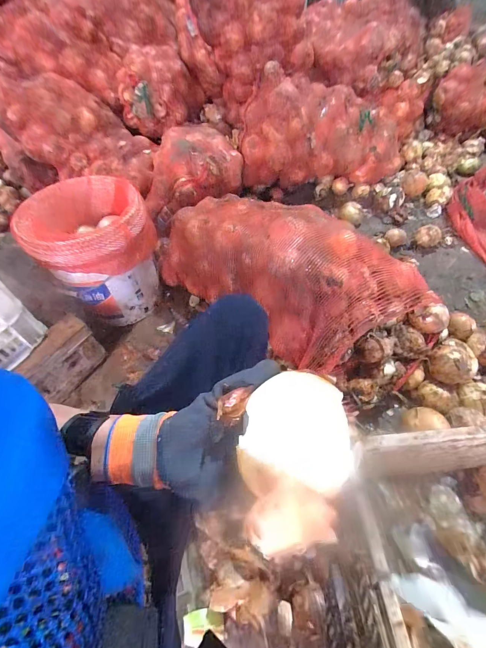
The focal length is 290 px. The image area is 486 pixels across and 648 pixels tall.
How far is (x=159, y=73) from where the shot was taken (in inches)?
44.49

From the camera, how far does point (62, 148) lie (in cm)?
101.9

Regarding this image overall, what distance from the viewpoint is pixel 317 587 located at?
0.518 metres

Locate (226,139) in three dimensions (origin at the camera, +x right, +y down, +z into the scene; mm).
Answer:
(-65, -719, 1130)

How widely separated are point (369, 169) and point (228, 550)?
4.383ft

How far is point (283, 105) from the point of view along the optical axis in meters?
1.083

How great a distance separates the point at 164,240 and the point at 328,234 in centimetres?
57.8

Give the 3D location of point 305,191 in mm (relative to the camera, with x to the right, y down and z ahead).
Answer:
(263, -562, 1237)

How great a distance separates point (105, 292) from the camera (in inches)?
30.17

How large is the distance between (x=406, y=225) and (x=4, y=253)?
5.073 feet

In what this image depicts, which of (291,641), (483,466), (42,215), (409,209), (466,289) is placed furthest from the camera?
(409,209)

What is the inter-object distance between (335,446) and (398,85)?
1684 millimetres

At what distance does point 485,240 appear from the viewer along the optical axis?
1018 mm

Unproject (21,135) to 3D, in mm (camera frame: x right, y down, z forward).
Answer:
(-771, -655, 1012)

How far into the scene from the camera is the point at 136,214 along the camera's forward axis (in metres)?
0.691

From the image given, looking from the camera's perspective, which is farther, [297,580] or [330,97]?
[330,97]

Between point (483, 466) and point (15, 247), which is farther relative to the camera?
point (15, 247)

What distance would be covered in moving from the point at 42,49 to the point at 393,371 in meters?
1.712

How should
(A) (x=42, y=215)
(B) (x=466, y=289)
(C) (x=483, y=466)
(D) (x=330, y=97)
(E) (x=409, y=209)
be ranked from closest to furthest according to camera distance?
1. (C) (x=483, y=466)
2. (A) (x=42, y=215)
3. (B) (x=466, y=289)
4. (D) (x=330, y=97)
5. (E) (x=409, y=209)

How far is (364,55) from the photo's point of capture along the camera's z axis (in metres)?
1.183

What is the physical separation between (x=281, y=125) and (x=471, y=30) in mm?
1416

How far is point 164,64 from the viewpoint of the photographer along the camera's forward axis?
3.562 ft

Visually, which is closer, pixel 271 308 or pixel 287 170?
pixel 271 308
